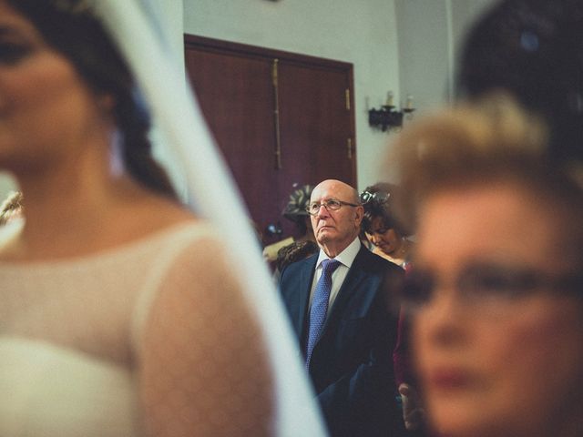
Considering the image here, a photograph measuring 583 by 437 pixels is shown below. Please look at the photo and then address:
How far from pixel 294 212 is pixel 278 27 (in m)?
3.20

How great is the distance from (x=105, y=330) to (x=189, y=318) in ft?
0.35

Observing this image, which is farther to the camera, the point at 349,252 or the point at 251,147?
the point at 251,147

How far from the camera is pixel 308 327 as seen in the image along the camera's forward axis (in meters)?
2.39

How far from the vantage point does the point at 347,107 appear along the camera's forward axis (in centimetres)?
704

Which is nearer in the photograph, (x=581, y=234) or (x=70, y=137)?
(x=581, y=234)

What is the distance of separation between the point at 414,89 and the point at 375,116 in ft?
1.95

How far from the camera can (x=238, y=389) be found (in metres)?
0.73

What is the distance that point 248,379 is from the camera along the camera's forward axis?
2.41 feet

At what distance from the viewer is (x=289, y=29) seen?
6414 millimetres

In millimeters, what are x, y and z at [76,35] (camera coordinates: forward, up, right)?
(786, 244, -288)

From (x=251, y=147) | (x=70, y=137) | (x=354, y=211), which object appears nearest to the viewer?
(x=70, y=137)

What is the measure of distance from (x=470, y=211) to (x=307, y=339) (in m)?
1.89

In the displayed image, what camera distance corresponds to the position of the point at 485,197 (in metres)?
0.53

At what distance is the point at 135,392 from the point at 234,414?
0.13 meters

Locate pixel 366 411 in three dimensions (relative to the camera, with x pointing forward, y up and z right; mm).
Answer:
(2162, -708, 276)

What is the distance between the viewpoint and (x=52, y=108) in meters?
0.77

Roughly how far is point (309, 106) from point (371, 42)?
3.91 ft

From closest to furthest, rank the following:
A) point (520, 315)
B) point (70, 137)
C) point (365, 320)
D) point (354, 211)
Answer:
point (520, 315), point (70, 137), point (365, 320), point (354, 211)

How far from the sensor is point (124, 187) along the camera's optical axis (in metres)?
0.83

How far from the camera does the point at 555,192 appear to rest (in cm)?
51

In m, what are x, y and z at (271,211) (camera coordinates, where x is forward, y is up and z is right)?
(6.38, 0.07, -0.21)

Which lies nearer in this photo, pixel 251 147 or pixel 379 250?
pixel 379 250
